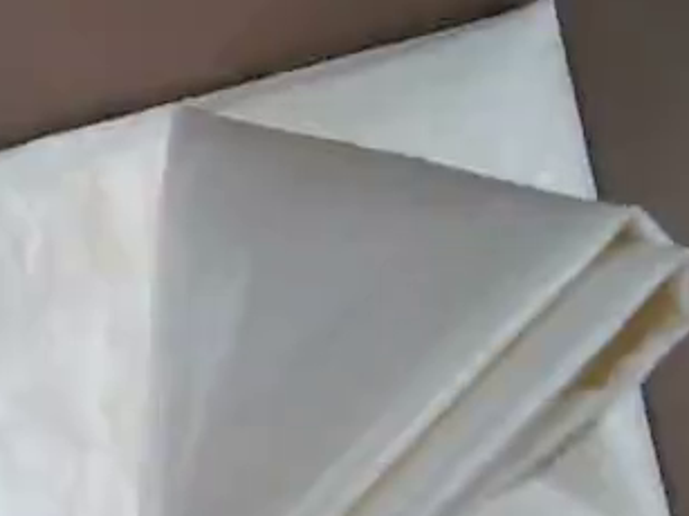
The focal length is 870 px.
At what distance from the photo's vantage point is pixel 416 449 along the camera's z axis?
0.493 feet

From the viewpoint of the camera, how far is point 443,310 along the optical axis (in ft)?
0.526

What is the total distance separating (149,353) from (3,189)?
79 mm

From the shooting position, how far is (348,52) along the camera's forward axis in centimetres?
32.3

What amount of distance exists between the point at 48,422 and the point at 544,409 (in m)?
0.216

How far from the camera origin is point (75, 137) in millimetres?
303

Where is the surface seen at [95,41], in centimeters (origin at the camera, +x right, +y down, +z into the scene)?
(-8.9, -7.8, 30.8)

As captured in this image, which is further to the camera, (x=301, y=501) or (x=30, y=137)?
(x=30, y=137)

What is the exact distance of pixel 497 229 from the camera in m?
0.169

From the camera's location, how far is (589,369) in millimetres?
157

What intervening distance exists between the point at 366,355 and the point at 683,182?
225 millimetres

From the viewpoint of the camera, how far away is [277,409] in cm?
17.0

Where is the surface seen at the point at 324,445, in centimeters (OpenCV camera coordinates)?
(-0.4, 3.4, 15.5)

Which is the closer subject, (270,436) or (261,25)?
(270,436)

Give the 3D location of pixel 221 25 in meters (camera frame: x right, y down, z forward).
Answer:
(-0.045, -0.083, 0.315)

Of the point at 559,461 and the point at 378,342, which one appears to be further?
the point at 559,461

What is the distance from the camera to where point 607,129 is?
0.341 metres

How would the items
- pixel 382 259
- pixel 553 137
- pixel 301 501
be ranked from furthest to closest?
pixel 553 137
pixel 382 259
pixel 301 501

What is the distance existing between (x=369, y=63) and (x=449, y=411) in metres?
0.195

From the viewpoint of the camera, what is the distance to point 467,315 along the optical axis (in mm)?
156

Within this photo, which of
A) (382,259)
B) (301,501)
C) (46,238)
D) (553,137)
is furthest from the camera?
(553,137)

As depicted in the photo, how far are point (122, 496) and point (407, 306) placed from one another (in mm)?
197

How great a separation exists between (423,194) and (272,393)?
0.177 ft
